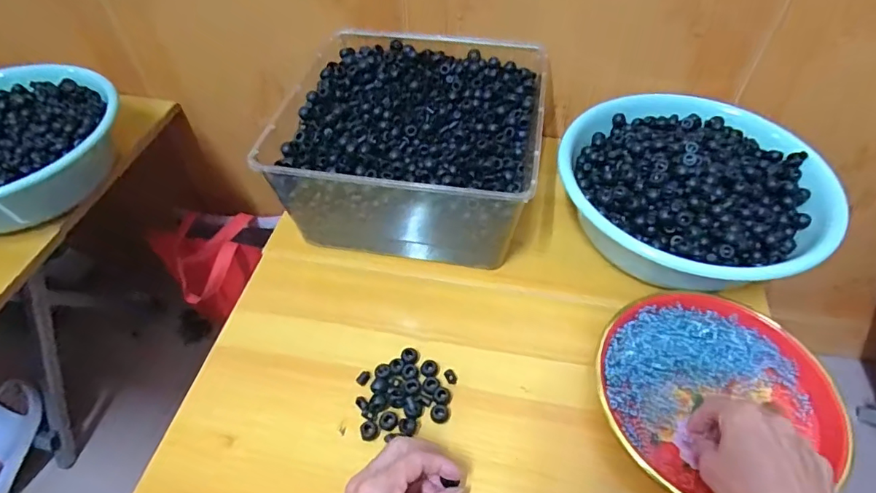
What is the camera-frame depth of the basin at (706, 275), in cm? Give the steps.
Edge pixels: (566, 191), (844, 191)
True span across the line of sight ≈ 33.6 cm
Span in the image = 844 - 566 = 278 px
Focal length ≈ 500 px
Depth = focal length · true span / span in the image = 500 · 33.6 / 278 = 60.4 cm
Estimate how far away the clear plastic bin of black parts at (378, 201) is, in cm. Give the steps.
Edge pixels: (247, 155), (541, 155)
True span across the line of sight ≈ 37.5 cm
Span in the image = 541 - 247 = 294 px
Depth = focal length · true span / span in the image = 500 · 37.5 / 294 = 63.8 cm
